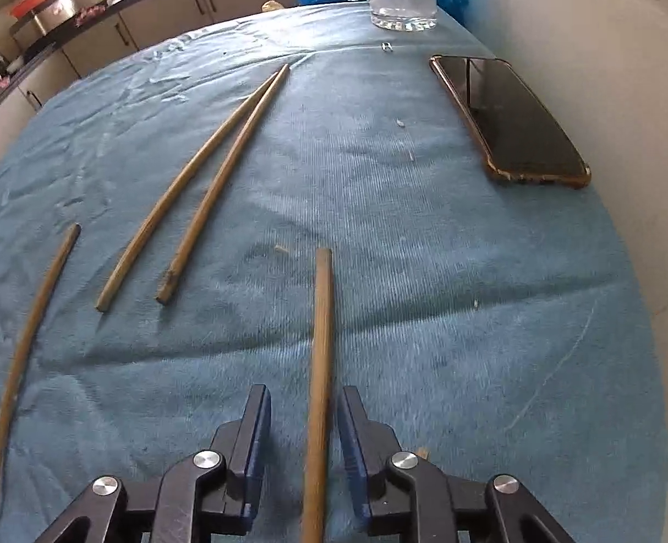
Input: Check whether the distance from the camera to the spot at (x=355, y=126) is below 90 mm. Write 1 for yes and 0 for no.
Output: 0
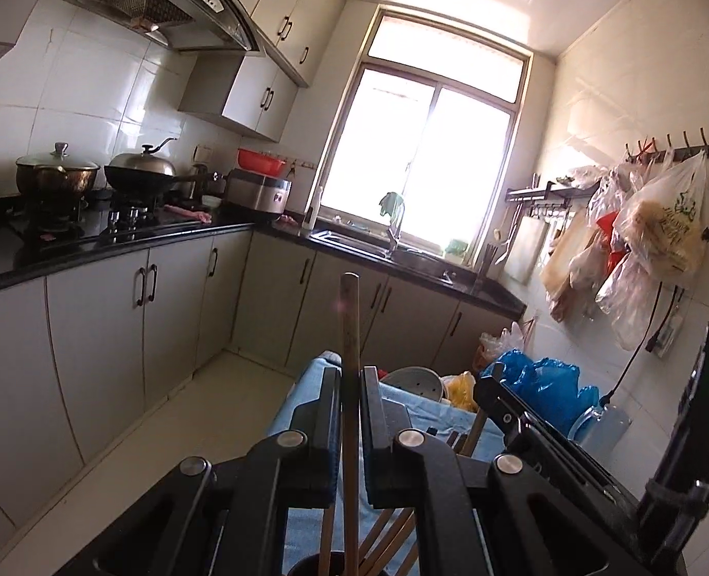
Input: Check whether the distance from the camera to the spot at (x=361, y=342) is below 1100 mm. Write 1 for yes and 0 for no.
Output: 0
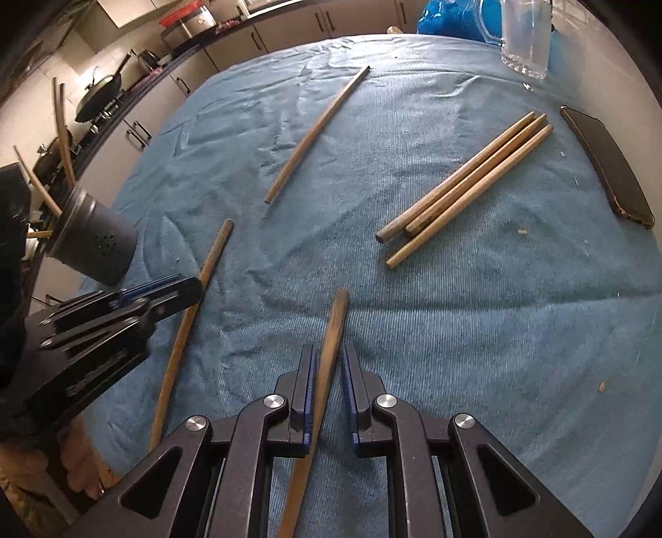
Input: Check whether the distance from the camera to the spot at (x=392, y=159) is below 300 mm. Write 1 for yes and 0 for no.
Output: 1
